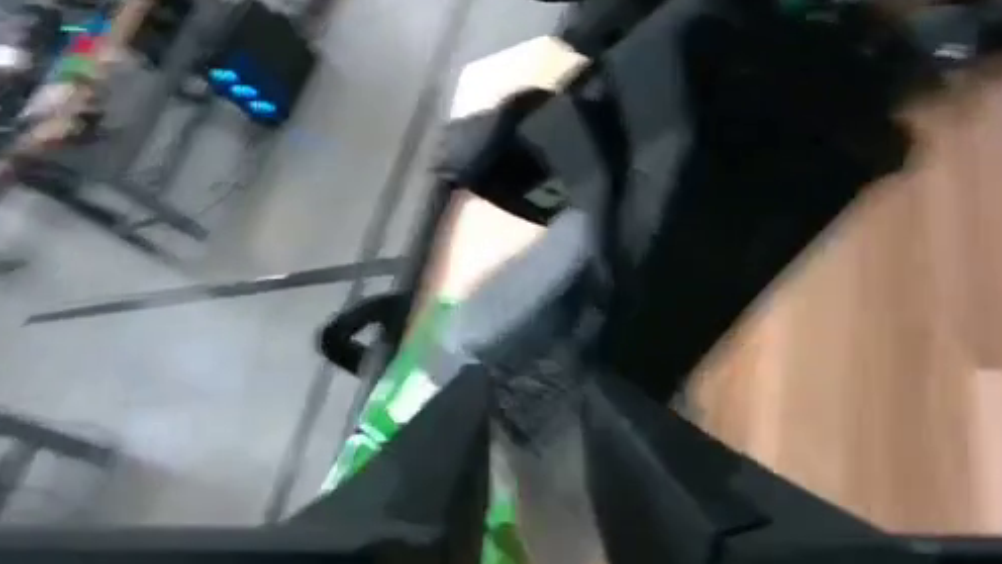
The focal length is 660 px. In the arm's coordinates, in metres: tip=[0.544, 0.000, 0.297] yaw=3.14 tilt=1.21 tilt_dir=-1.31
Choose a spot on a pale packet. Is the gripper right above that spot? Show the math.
Pale packet: pixel (548, 470)
Where the gripper would land: (572, 429)
Offset right in the picture ≈ -0.007 m
Offset up in the picture ≈ -0.004 m
Picture right, in the arm's axes = (cos(yaw), sin(yaw)) = (cos(3.14), sin(3.14)) = (-1.000, 0.002)
Picture up, in the arm's axes = (-sin(yaw), cos(yaw)) = (-0.002, -1.000)
Move = offset right · picture right + offset up · picture up = -0.007 · (-1.000, 0.002) + (-0.004) · (-0.002, -1.000) = (0.007, 0.004) m
Goal = tip + move = (0.544, 0.000) + (0.007, 0.004) = (0.551, 0.004) m
Length of the move = √(0.007² + 0.004²) = 0.008 m
Lined up (within 0.02 m)? 0.008 < 0.02, so yes
